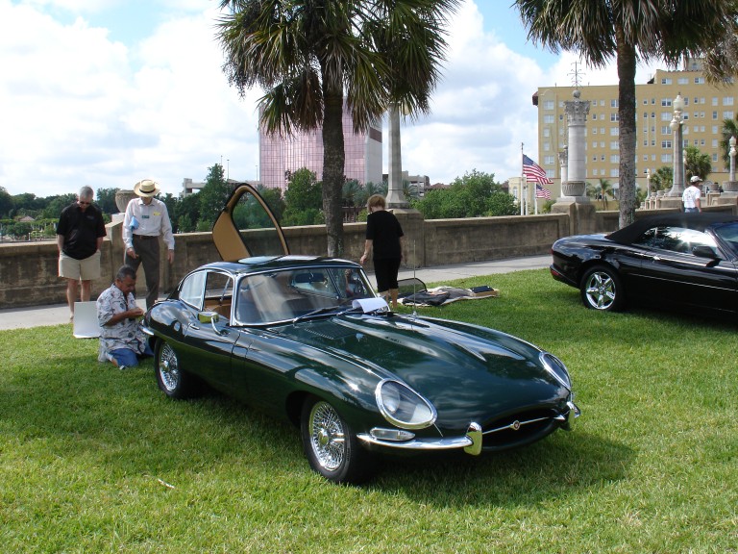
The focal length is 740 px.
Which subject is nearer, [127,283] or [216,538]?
[216,538]

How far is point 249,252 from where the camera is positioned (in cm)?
823

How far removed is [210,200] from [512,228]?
11.6m

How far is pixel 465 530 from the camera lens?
3.81 meters

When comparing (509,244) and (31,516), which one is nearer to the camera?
(31,516)

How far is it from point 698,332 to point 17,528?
7697 mm

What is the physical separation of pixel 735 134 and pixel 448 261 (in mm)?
61547

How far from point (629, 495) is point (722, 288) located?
5379mm

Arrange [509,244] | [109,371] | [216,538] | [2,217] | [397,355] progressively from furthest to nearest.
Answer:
[2,217]
[509,244]
[109,371]
[397,355]
[216,538]

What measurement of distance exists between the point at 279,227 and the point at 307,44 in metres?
3.65

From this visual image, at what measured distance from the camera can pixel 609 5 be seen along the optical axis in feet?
43.4

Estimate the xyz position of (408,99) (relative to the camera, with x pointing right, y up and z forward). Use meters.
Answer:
(0.64, 2.84, 11.86)

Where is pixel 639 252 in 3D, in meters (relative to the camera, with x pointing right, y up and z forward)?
(3.57, 0.32, 9.78)

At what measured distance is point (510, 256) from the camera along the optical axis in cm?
1977

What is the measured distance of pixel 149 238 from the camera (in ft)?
32.6

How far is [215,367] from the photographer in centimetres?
553

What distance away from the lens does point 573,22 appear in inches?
527

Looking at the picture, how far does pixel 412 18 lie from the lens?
427 inches

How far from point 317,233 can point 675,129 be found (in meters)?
23.9

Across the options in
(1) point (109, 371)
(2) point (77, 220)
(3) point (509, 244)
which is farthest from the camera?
(3) point (509, 244)

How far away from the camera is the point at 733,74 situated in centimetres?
1825

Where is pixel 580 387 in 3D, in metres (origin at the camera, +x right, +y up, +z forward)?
(1.85, -0.96, 6.47)

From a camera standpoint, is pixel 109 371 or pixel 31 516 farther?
pixel 109 371
